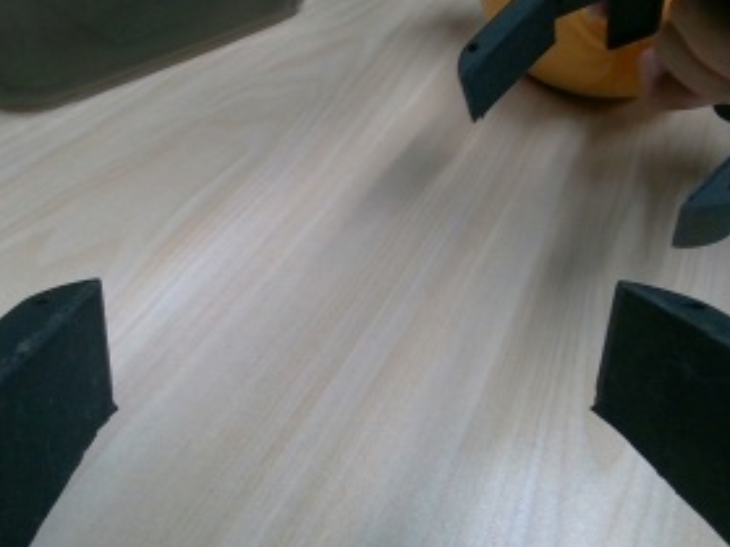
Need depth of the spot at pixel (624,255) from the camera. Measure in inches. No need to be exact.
9 in.
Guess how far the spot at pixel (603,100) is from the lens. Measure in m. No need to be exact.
0.32 m.
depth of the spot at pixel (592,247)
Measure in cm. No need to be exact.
24 cm.
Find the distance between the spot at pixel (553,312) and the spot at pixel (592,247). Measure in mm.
44 mm.
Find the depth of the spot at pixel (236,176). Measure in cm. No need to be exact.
22 cm.
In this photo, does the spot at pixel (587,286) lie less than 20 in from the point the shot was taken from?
Yes.
